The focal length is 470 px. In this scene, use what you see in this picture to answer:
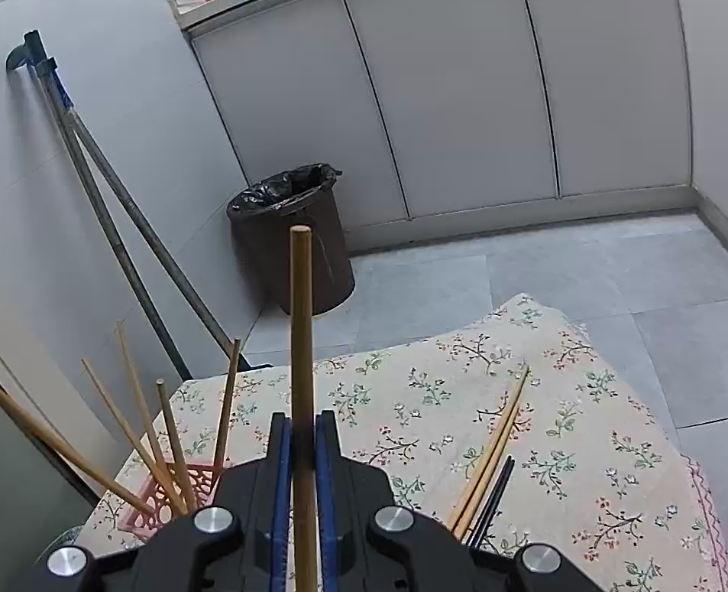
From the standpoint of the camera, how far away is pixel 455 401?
44.6 centimetres

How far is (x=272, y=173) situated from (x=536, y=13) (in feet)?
2.58

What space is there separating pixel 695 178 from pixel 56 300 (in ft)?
4.72

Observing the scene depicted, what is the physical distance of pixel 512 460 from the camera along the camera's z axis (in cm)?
37.6

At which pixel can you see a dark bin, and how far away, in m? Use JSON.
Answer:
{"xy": [263, 247], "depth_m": 1.049}

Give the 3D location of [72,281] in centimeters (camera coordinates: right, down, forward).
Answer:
(-44.2, -2.5, 62.1)

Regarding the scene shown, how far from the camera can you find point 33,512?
0.40 m

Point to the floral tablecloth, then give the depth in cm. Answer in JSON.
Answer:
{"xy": [580, 481], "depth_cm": 33.4}

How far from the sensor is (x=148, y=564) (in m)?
0.06

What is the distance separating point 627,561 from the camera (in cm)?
26.8

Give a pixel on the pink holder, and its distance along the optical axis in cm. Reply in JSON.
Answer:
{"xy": [175, 500], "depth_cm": 33.1}

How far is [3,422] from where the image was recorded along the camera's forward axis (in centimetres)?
38.1

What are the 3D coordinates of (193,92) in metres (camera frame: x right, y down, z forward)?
(-0.397, -0.499, 1.009)

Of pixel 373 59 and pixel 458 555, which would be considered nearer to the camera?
pixel 458 555

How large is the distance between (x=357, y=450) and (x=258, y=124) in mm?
948

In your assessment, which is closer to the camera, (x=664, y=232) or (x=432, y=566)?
(x=432, y=566)

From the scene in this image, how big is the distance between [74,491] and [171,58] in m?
0.93

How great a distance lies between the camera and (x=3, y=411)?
38.3 cm

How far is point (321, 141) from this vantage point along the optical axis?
44.70 inches

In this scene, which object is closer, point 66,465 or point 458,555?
point 458,555
